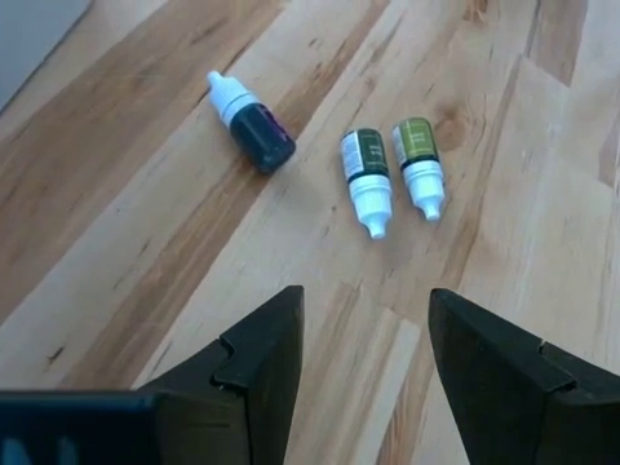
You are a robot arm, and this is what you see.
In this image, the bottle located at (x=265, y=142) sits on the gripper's left.
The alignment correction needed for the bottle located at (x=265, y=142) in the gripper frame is 1.6 inches to the left and 1.3 inches up.
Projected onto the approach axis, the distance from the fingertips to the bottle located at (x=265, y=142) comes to 3.1 inches.
